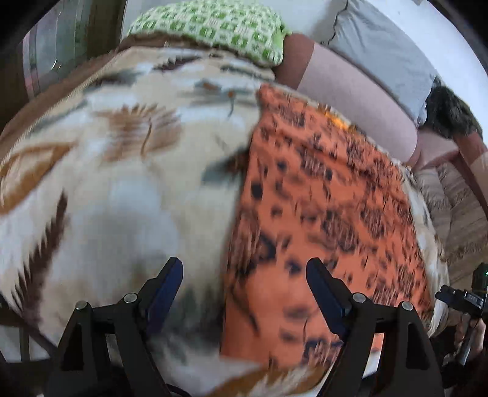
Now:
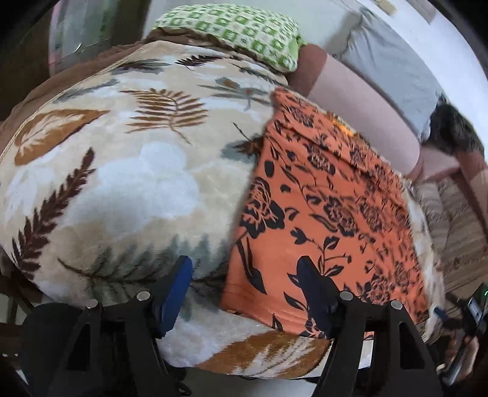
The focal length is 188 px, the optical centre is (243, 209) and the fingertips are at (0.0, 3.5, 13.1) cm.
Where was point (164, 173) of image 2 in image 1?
[138, 215]
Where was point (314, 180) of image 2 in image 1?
[309, 192]
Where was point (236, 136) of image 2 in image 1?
[217, 154]
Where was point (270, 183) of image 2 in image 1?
[258, 207]
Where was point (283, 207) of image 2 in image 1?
[275, 236]
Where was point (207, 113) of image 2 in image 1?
[184, 128]
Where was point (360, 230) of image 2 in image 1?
[361, 240]
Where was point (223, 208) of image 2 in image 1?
[206, 250]
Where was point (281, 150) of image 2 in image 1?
[270, 162]
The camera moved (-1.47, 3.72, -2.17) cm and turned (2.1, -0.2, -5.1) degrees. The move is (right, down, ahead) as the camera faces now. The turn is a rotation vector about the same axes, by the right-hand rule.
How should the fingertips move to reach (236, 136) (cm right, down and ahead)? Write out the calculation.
Match in image 1: (217, 154)
Lens distortion: too large to triangulate
Depth ≈ 24.5 cm
Right of the camera ≈ -0.9 cm
Down from the camera ≈ -10.0 cm
From the fingertips = (right, down, depth) - fingertips = (-0.9, -10.0, 24.5) - (0.0, 3.5, 13.1) = (-0.9, -13.5, 11.4) cm
If I closed now, would that point be between the fingertips? no
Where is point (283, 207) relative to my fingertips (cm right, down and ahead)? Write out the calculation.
Match in image 1: (275, 236)
Lens distortion: small
Without the rotation = (275, 236) rotated by (-2.1, 0.2, 5.1) degrees = (273, 246)
Parallax in y = 246 - 207 = 39 px
Pixels from centre = 246 - 209 = 37 px
Depth = (focal length * move down - pixels from centre * move ahead) / parallax = (188 * 3.72 - 37 * (-2.17)) / 39 = (699.36 - (-80.29)) / 39 = 779.65 / 39 = 20.0 cm
Right of the camera = (x - centre x) * depth / focal length = (283 - 243) * 20.0 / 188 = 4.3 cm
Down from the camera = (y - centre y) * depth / focal length = (207 - 209) * 20.0 / 188 = -0.2 cm
From the fingertips = (right, down, depth) - fingertips = (4.3, -0.2, 20.0) - (0.0, 3.5, 13.1) = (4.3, -3.7, 6.9) cm
If I closed now, would that point be between the fingertips? no
